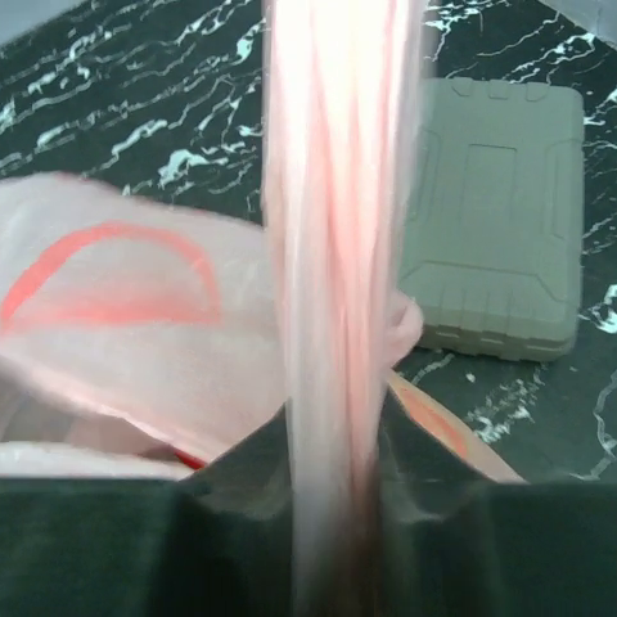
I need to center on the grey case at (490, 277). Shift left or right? right
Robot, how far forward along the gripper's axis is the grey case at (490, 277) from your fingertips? 5.6 in
